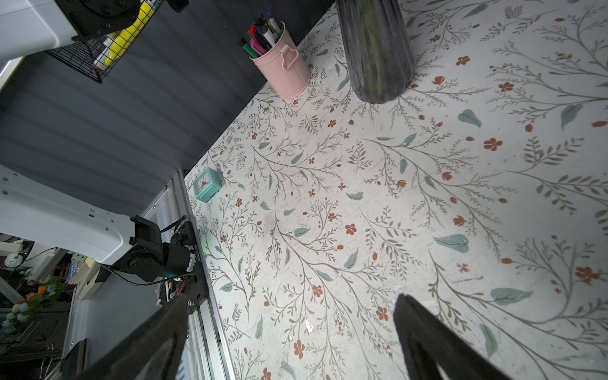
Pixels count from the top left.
[request] do i go right to grab the vase at pixel column 372, row 27?
A: Yes
B: No
[reply] A
[request] how far in front of the tool tip is the vase at pixel column 372, row 27, along the approach
A: 50.3 cm
B: 91.9 cm
C: 27.6 cm
[reply] C
[request] In the end effector frame, what up/down move lines me up with the vase at pixel column 372, row 27?
A: up: 13.8 cm
B: down: 13.8 cm
[reply] A
